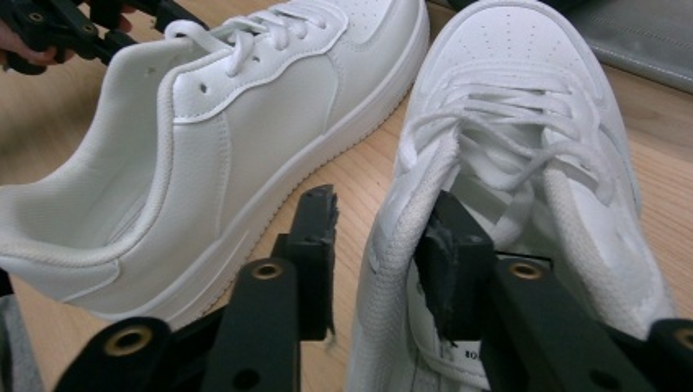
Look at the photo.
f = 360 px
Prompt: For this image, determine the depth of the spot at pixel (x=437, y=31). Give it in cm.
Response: 26.6

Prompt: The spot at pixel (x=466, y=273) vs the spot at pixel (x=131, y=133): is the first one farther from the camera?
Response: no

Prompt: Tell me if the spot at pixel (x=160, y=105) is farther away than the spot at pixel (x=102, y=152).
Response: no

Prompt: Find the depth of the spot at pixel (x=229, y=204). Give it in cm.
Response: 17.6

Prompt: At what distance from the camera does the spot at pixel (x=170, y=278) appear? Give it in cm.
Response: 16.9

